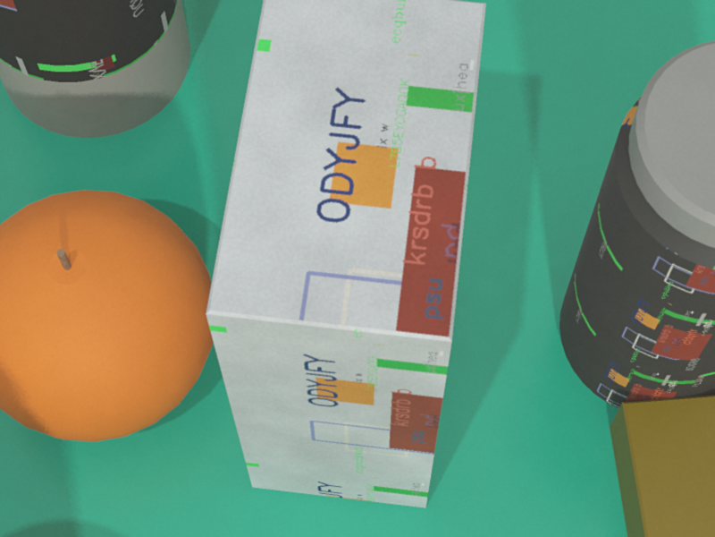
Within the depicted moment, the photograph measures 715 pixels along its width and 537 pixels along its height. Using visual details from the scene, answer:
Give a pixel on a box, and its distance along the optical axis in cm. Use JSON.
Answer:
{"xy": [347, 242], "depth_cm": 34.4}

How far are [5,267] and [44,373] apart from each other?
0.04 metres

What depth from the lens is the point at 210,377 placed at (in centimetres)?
49.5

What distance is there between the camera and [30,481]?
0.48m

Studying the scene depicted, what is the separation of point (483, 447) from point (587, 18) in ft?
0.61

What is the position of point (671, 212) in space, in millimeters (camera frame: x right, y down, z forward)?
(83, -15, 365)

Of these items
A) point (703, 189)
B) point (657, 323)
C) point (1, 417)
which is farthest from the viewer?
point (1, 417)

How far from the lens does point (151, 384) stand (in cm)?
43.6

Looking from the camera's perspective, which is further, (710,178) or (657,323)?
(657,323)

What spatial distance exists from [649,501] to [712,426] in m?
0.04

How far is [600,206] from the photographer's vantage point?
410mm

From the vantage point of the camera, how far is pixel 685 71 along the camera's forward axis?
37.5 cm

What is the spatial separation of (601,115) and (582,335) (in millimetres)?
114

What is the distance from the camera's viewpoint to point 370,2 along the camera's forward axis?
374mm

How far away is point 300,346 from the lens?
34.9 centimetres

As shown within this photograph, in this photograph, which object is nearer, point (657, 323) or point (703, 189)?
point (703, 189)

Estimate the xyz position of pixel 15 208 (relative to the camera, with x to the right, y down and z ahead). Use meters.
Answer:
(-0.130, -0.023, 0.524)

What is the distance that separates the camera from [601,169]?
530 mm
